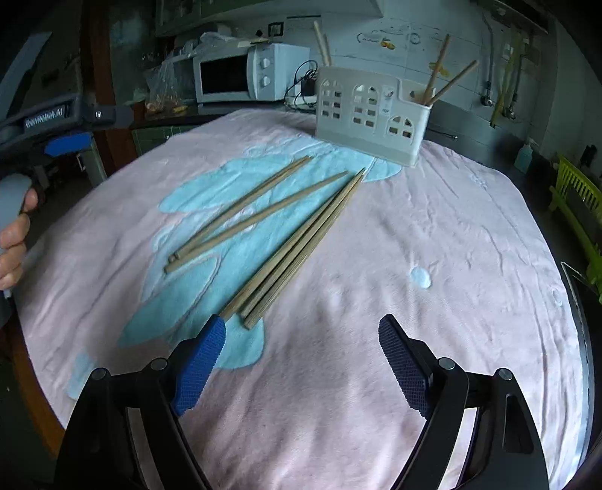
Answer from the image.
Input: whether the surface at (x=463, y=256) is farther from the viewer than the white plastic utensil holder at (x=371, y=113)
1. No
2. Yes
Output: 1
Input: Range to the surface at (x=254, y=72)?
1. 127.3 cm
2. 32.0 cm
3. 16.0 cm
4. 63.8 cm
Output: 4
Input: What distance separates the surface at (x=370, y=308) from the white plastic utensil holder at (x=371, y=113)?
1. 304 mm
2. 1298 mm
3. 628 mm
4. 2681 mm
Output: 1
